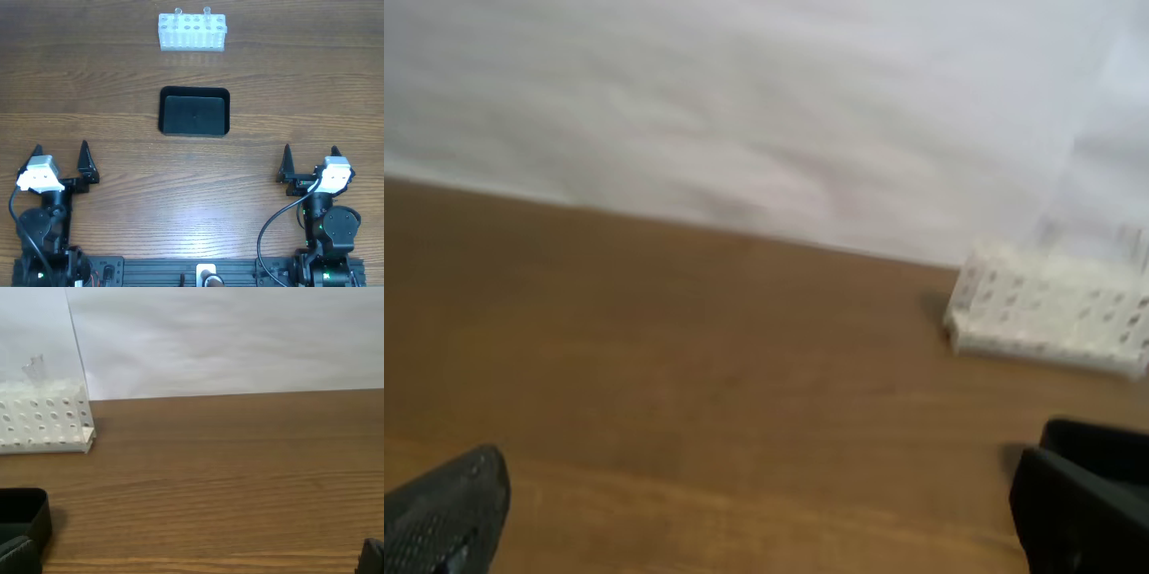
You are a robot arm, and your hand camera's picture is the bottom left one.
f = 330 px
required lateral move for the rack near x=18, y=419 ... left
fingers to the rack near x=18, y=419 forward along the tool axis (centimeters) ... 34.1
